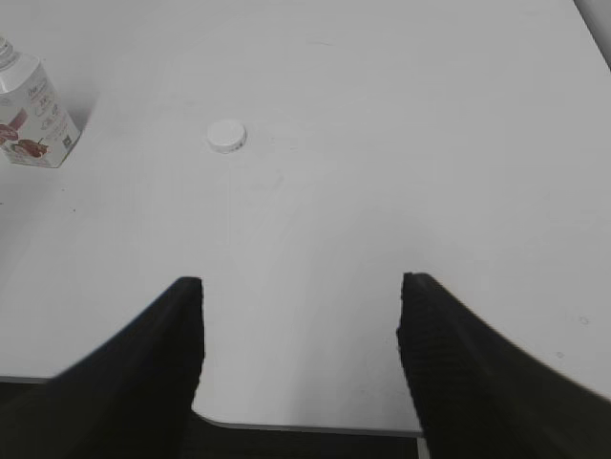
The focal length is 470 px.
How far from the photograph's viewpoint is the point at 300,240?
41.3cm

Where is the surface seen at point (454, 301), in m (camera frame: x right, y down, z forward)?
(0.032, 0.019, 0.102)

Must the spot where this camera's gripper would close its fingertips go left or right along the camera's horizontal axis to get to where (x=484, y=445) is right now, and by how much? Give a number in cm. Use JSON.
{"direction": "right", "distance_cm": 2.8}

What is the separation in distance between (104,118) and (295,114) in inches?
8.10

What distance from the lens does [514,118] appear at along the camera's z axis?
0.498m

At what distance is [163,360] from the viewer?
0.295 ft

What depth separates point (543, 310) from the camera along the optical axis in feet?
1.218

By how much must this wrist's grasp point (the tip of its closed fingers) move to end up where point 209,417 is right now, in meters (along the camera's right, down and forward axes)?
(-0.067, 0.117, 0.208)

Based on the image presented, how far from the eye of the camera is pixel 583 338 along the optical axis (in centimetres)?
35.7

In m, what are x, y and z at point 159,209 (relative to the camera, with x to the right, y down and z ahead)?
(-0.137, -0.002, 0.436)

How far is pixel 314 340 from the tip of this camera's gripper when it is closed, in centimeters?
25.0

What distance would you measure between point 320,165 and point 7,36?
0.453m

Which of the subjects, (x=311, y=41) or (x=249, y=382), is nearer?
(x=249, y=382)

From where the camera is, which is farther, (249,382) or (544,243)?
(544,243)

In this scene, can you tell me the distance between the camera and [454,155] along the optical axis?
47.0 centimetres

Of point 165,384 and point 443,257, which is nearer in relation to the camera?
point 165,384

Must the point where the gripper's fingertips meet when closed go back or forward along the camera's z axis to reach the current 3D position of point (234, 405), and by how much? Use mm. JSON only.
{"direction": "forward", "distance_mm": 212}

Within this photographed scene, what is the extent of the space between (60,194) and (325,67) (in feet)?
1.038

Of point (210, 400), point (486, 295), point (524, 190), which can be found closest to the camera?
point (210, 400)

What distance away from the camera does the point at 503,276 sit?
1.277ft

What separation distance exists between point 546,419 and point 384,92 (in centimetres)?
49.4

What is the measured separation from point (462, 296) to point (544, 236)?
0.326ft

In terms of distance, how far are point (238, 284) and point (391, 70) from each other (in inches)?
12.50

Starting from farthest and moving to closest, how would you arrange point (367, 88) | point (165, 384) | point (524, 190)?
point (367, 88)
point (524, 190)
point (165, 384)

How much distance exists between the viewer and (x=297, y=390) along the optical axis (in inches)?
13.30

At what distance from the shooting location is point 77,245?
0.414 metres

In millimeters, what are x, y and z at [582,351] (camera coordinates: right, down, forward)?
(205, 104, 352)
